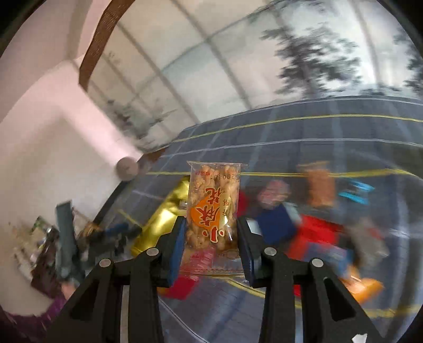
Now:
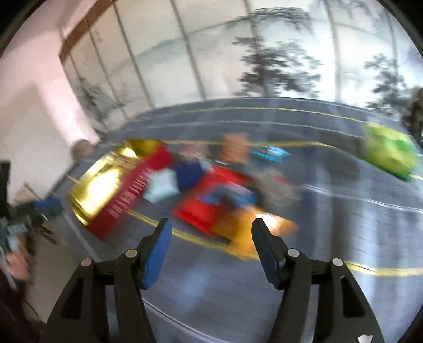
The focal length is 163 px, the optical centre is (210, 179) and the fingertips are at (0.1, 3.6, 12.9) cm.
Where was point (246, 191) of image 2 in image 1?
[343, 252]
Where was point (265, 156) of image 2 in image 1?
[352, 196]
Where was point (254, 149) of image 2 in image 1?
[339, 187]
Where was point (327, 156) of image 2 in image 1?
[407, 186]
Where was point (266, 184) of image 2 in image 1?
[362, 240]
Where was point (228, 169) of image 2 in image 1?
[317, 218]
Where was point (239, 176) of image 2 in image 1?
[330, 228]
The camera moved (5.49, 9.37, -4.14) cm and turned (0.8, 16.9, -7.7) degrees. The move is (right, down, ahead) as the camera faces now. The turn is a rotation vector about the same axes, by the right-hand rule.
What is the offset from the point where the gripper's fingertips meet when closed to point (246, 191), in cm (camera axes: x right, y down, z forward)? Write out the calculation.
In image 1: (343, 252)
Lens distortion: too large to triangulate
Depth ≈ 21.1 cm
Right of the camera ≈ 4.7 cm
Down from the camera ≈ 1.7 cm
From the fingertips = (right, down, depth) − fingertips = (4.7, 1.7, 21.1) − (0.1, 3.6, 12.9) = (4.6, -1.9, 8.2) cm
Is that point where the fingertips would close? no
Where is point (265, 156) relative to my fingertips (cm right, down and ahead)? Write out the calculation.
In image 1: (352, 196)
Lens distortion: too large to triangulate
Depth ≈ 26.3 cm
Right of the camera ≈ 9.2 cm
Down from the camera ≈ -3.9 cm
From the fingertips = (right, down, depth) − fingertips = (9.2, -3.9, 26.3) − (0.1, 3.6, 12.9) = (9.1, -7.5, 13.4) cm
Is that point where the fingertips would close? no
